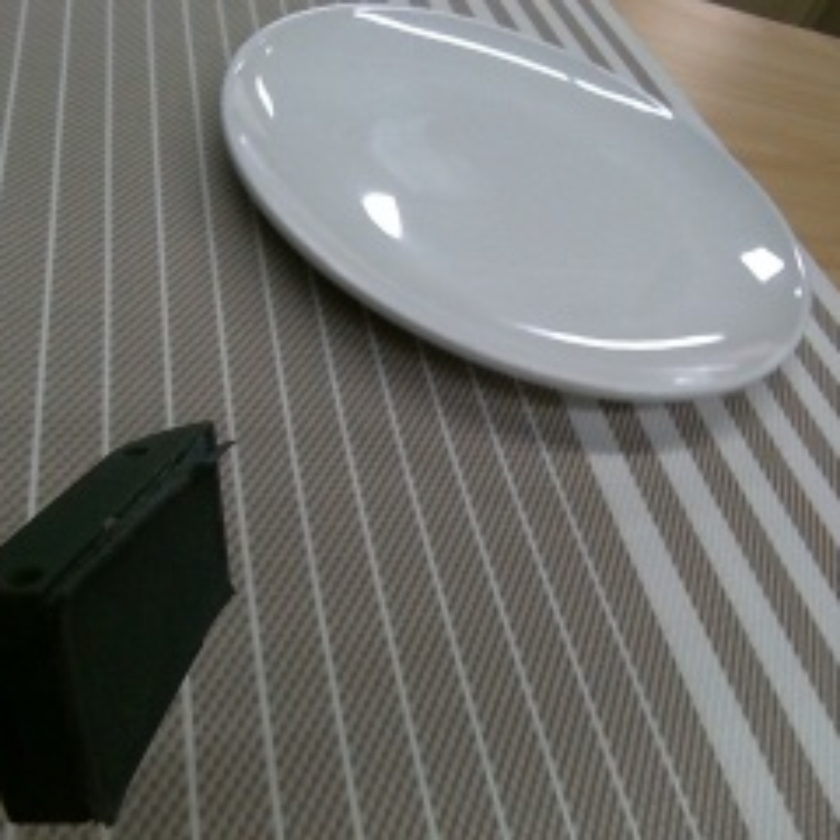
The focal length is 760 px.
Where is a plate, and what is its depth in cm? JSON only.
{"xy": [516, 194], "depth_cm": 26.5}
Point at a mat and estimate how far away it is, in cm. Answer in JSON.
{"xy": [428, 596], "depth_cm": 15.9}
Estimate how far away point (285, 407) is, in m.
0.178
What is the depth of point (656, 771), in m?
0.151
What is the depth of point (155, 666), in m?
0.073
